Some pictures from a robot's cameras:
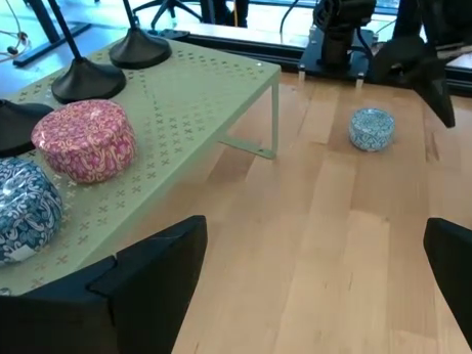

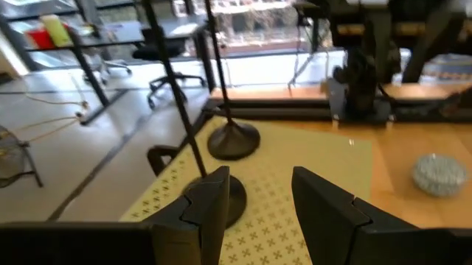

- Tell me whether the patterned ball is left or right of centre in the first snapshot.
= left
